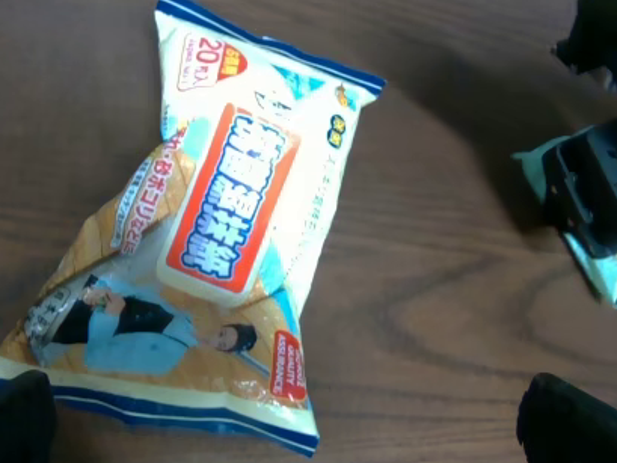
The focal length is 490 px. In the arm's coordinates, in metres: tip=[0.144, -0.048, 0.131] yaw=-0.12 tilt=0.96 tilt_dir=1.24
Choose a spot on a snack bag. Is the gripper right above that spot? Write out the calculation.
Snack bag: pixel (157, 331)
Where the gripper would land: (188, 443)
Error right in the picture ~ -0.020 m
Error up in the picture ~ 0.041 m
Picture right, in the arm's axes = (cos(yaw), sin(yaw)) = (cos(-0.12), sin(-0.12)) = (0.993, -0.120)
Picture up, in the arm's axes = (-sin(yaw), cos(yaw)) = (0.120, 0.993)
Move = error right * picture right + error up * picture up = -0.020 * (0.993, -0.120) + 0.041 * (0.120, 0.993) = (-0.015, 0.043) m
Goal = tip + move = (0.144, -0.048) + (-0.015, 0.043) = (0.129, -0.005) m
Length of the move = sqrt((-0.015)**2 + 0.043**2) = 0.046 m
Lined up (within 0.02 m)? 0.046 >= 0.02, so no
